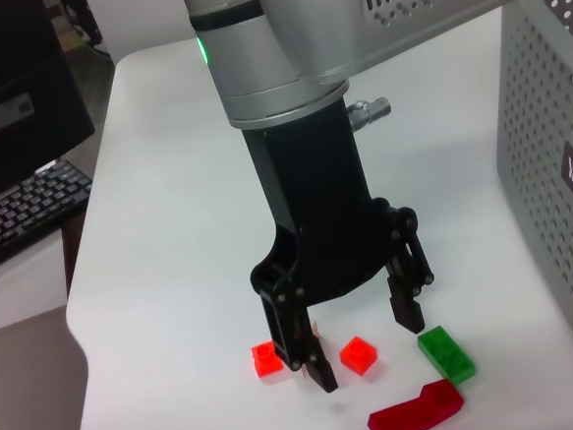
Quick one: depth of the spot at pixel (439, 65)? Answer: 0.56 metres
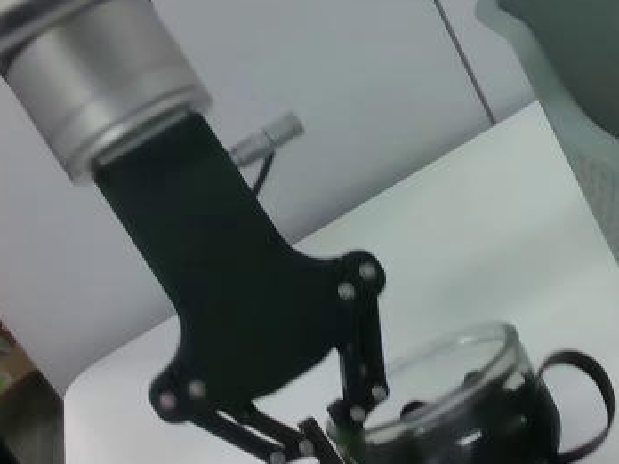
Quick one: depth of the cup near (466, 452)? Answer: 0.37 metres
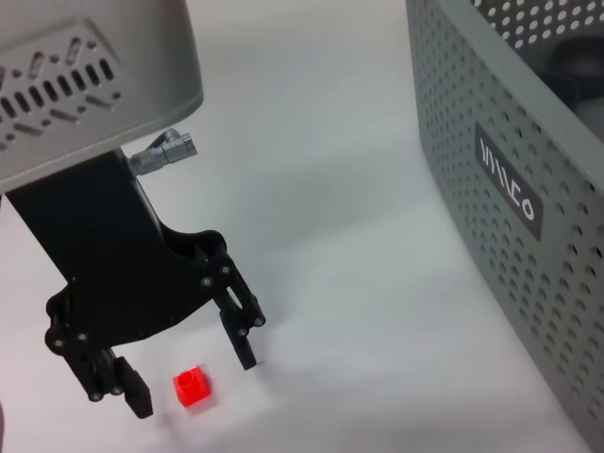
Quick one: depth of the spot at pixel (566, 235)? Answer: 0.20 metres
